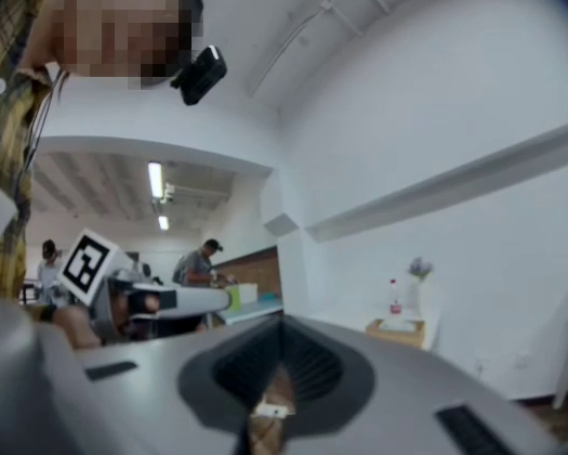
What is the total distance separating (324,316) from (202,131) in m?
1.76

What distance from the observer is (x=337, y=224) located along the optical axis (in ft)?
4.45

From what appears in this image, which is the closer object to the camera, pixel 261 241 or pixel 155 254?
pixel 261 241

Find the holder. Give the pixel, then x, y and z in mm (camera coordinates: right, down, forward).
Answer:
(397, 337), at (443, 415, 478)

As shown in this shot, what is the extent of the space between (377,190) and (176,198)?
4.21 metres

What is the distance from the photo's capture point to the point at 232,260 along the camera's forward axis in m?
3.16

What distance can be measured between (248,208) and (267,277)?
1.16 m

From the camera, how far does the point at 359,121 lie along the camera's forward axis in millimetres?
1050

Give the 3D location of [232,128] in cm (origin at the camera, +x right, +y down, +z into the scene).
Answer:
(-49.5, -96.8, 141.9)

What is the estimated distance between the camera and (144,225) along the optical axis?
5.04 m

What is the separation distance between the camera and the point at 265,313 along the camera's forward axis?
60.48 inches

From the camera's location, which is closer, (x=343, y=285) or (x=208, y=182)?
(x=343, y=285)

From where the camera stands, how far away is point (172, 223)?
5068mm

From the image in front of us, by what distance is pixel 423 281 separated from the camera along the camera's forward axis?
0.67 meters

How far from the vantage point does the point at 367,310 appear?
1003 millimetres

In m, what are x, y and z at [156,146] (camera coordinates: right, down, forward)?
(-0.984, -0.646, 1.007)

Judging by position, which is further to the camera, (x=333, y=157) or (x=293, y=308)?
(x=293, y=308)

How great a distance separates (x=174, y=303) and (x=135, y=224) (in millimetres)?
7285
